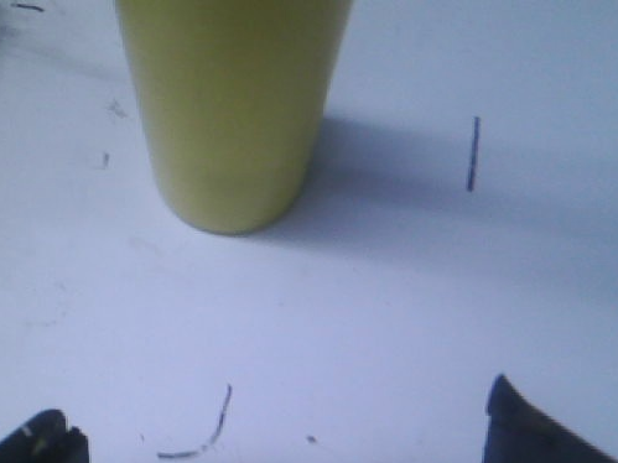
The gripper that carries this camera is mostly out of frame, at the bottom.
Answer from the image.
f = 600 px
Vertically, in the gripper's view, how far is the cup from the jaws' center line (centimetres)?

Estimate: 6.7 centimetres up.

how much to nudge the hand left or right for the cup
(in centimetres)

1.1 centimetres left or so.

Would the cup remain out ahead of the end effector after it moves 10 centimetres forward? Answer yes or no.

no

